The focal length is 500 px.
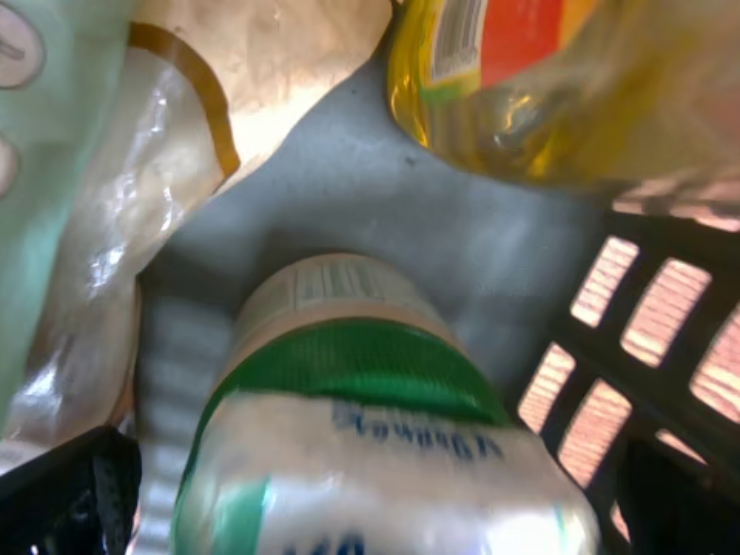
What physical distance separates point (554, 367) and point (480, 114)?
92 millimetres

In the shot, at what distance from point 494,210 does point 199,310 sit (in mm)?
99

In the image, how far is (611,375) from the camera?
0.132m

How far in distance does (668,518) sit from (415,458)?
4.7 cm

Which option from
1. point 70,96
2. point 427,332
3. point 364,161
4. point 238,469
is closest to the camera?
point 238,469

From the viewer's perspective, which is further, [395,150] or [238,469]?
[395,150]

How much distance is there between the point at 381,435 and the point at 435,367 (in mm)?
22

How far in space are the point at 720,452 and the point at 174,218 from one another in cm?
12.6

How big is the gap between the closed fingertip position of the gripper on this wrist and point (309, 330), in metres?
0.026

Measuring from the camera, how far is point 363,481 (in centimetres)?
6.0

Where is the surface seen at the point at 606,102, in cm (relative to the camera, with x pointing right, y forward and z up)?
(3.3, 6.9, 2.4)

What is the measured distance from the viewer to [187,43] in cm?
9.9

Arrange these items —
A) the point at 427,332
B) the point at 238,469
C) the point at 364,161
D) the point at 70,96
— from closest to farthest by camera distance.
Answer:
the point at 238,469 < the point at 70,96 < the point at 427,332 < the point at 364,161

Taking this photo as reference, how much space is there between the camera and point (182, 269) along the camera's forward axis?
154mm

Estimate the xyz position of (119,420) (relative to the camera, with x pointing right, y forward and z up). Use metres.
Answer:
(-0.066, 0.131, -0.037)

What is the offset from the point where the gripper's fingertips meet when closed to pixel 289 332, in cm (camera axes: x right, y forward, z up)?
(-1.5, 0.4, 2.3)

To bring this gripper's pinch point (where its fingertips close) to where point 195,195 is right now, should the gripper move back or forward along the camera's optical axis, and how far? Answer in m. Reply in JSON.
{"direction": "forward", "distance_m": 0.021}

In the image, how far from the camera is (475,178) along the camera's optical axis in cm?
15.7

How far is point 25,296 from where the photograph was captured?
90 mm

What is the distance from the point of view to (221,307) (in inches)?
6.27

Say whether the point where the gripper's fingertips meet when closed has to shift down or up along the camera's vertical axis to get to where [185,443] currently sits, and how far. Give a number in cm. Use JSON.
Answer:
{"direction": "down", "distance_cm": 2.3}

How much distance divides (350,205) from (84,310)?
0.261ft

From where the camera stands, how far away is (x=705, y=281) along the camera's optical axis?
11.5 cm

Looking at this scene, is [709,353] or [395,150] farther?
[395,150]

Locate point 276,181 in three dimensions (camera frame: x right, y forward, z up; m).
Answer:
(-0.028, 0.150, 0.029)

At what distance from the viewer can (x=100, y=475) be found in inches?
3.44

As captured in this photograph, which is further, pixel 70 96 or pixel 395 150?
pixel 395 150
